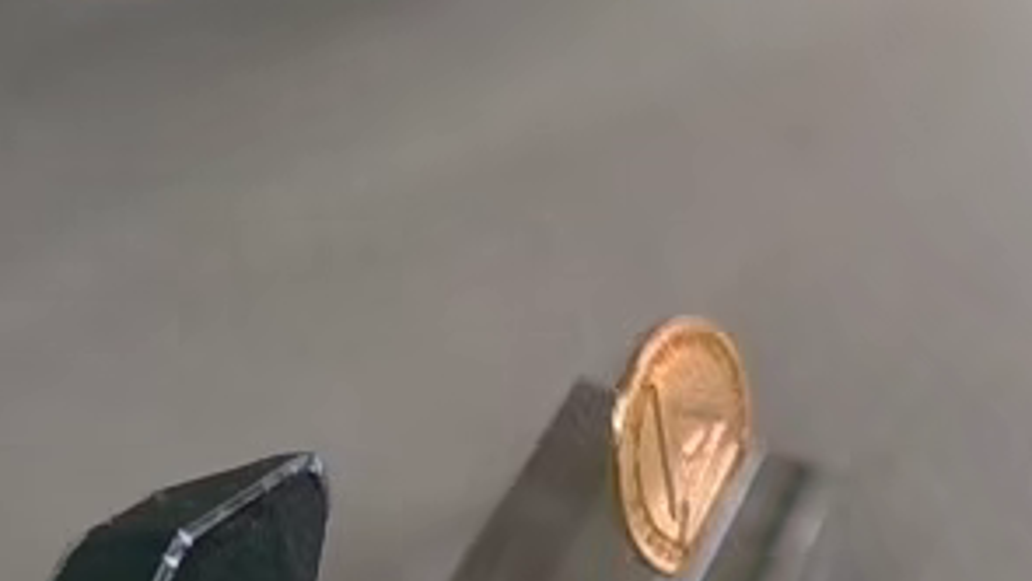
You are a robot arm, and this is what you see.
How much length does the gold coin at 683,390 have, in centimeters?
About 2.3 centimeters, I think.

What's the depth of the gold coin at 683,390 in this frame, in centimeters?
12.9 centimeters from the camera.

